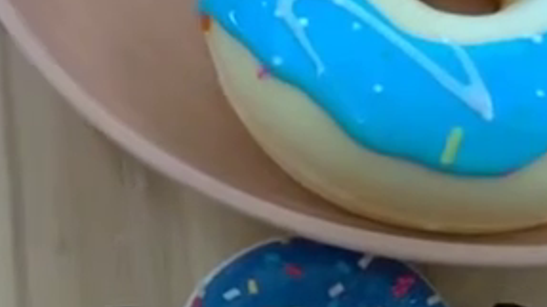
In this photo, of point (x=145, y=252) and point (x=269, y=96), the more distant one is point (x=145, y=252).
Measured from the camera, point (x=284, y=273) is 9.2 centimeters away.
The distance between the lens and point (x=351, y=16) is 8.5 centimeters.
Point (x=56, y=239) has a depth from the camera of 11.5 centimeters.
